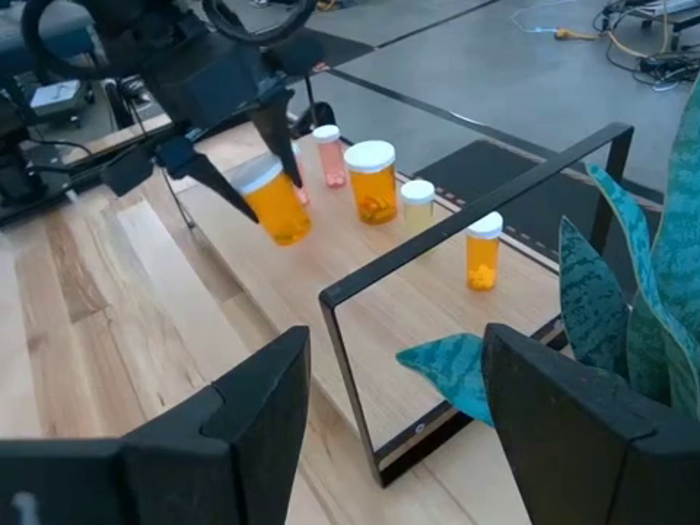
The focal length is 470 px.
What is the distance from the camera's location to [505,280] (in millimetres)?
369

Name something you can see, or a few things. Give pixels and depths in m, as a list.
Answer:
- shelf (363, 315): 0.367 m
- orange bottle (279, 204): 0.380 m
- potted plant (699, 277): 0.199 m

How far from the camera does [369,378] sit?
0.32 meters

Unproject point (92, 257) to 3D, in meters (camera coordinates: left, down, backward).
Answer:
(0.309, -0.006, -0.568)

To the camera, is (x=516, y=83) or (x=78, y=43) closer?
(x=78, y=43)

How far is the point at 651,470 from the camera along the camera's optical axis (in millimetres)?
53

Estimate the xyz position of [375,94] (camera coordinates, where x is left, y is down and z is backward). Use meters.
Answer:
(-0.162, -1.060, -2.979)

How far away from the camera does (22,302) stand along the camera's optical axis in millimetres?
524

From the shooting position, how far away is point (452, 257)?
1.299 ft

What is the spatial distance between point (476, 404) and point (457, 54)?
3531mm

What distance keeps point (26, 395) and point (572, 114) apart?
2.58 m

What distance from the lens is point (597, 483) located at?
0.06 m

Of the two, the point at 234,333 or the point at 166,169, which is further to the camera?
the point at 234,333

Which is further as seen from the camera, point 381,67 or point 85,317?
point 381,67

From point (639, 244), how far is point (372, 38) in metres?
4.09

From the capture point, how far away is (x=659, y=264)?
0.642 feet

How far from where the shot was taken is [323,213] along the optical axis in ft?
1.57

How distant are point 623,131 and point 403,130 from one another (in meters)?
2.35
